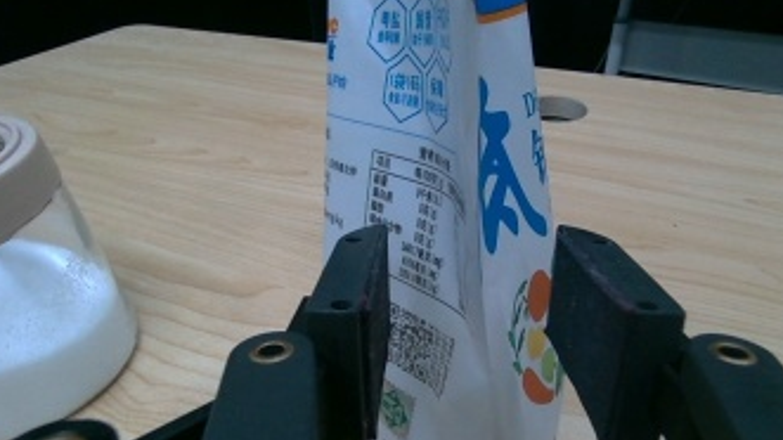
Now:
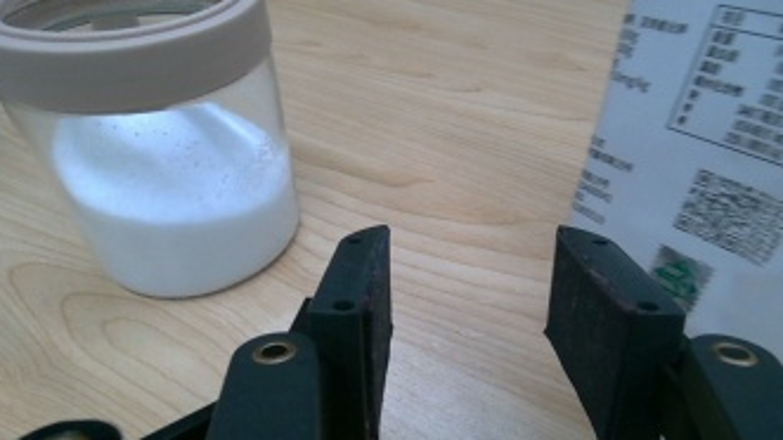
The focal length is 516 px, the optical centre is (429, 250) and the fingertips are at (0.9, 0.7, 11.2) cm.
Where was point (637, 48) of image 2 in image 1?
[331, 187]
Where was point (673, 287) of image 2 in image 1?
[390, 416]
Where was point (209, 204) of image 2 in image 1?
[4, 351]
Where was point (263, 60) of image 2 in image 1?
[56, 193]
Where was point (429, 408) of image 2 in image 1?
out of view
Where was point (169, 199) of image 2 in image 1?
out of view
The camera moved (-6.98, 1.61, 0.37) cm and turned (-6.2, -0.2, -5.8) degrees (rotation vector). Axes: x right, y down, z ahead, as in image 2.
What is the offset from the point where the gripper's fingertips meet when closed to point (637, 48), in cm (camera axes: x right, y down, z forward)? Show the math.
In image 1: (331, 187)
Lens distortion: small
Without the rotation = (331, 187) rotated by (6.2, 0.2, 5.8) degrees = (341, 120)
Parallax in x = 341 - 637 = -296 px
Pixels from centre = 341 - 429 = -88 px
Depth = (focal length · move right - pixels from centre · move ahead) / parallax = (516 · (-6.98) - (-88) · 0.37) / (-296) = (-3601.68 - (-32.56)) / (-296) = -3569.12 / (-296) = 12.1 cm
Right of the camera = (x - centre x) · depth / focal length = (637 - 429) · 12.1 / 516 = 4.9 cm
Down from the camera = (y - centre y) · depth / focal length = (48 - 250) · 12.1 / 516 = -4.7 cm
From the fingertips = (right, down, depth) - fingertips = (4.9, -4.7, 12.1) - (0.9, 0.7, 11.2) = (4.0, -5.4, 0.9) cm
Between the fingers? no
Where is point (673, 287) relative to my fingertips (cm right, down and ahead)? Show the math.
In image 1: (390, 416)
Lens distortion: small
Without the rotation = (390, 416) rotated by (6.2, 0.2, 5.8) degrees = (380, 352)
Parallax in x = 380 - 673 = -293 px
Pixels from centre = 380 - 429 = -49 px
Depth = (focal length · move right - pixels from centre · move ahead) / parallax = (516 · (-6.98) - (-49) · 0.37) / (-293) = (-3601.68 - (-18.13)) / (-293) = -3583.55 / (-293) = 12.2 cm
Right of the camera = (x - centre x) · depth / focal length = (673 - 429) · 12.2 / 516 = 5.8 cm
Down from the camera = (y - centre y) · depth / focal length = (287 - 250) · 12.2 / 516 = 0.9 cm
From the fingertips = (right, down, depth) - fingertips = (5.8, 0.9, 12.2) - (0.9, 0.7, 11.2) = (4.9, 0.2, 1.0) cm
Between the fingers? maybe
